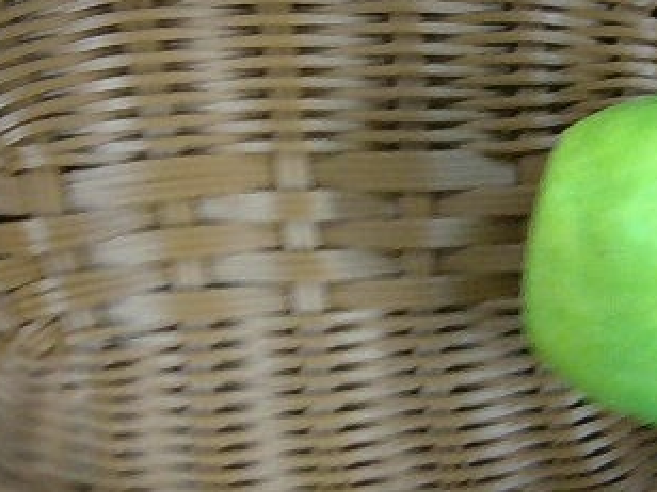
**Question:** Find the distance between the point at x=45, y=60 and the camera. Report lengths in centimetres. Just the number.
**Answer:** 25.7

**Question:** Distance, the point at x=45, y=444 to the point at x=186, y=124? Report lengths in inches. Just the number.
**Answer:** 3.6

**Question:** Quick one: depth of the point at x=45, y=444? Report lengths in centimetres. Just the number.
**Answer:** 26.9

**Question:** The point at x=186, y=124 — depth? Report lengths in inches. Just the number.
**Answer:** 10.3

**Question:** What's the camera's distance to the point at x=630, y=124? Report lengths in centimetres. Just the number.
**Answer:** 21.8

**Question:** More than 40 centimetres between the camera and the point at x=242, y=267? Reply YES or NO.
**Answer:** NO.

